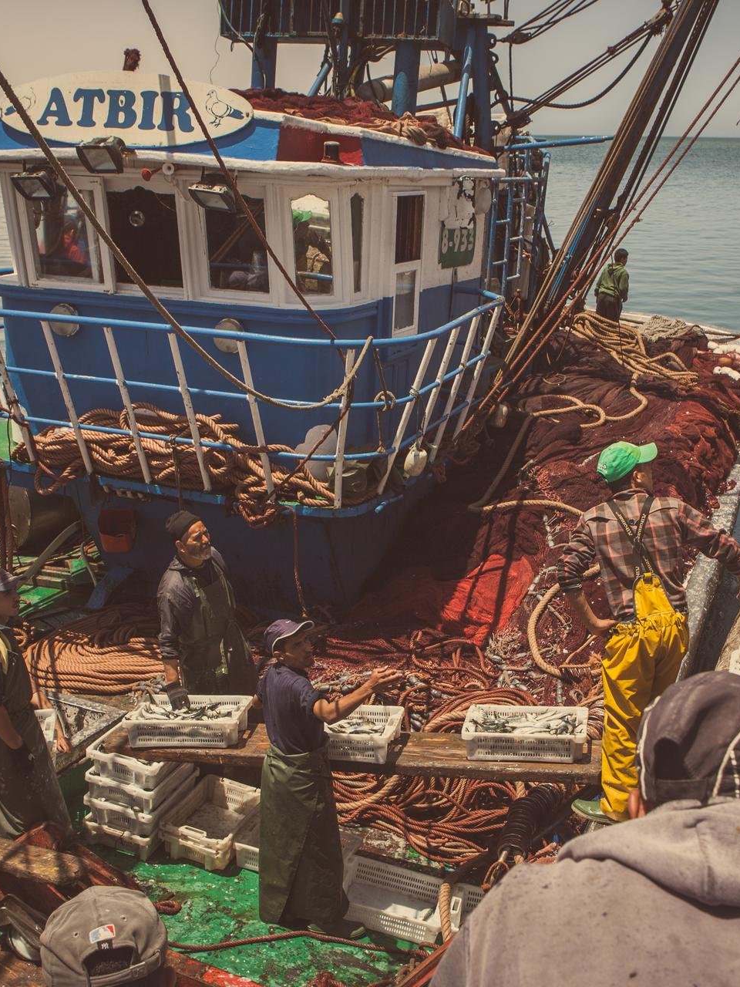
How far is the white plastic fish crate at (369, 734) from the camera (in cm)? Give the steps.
Endpoints: (324, 730), (401, 730)
True size ≈ 36.4 cm
Size in the image = 401 − 324 = 77 px
Focal length ≈ 910 px
Distance from the camera = focal length × true size / size in the image = 910 × 36.4 / 77 = 430.2 cm
